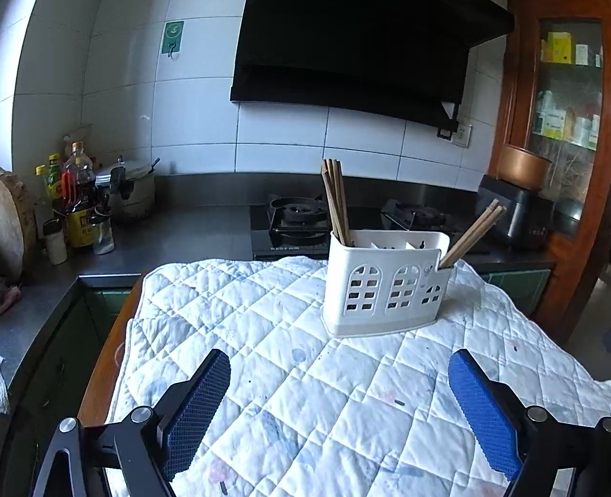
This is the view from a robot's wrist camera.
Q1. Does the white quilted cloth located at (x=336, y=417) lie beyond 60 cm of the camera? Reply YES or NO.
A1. NO.

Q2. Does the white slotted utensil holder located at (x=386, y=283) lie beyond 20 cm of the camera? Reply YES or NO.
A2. YES.

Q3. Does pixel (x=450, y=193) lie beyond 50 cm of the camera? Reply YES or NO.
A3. YES.

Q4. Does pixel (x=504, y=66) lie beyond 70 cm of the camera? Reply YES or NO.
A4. YES.

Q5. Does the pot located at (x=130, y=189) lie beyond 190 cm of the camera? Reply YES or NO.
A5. NO.

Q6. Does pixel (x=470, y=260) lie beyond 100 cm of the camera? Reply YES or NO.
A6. NO.

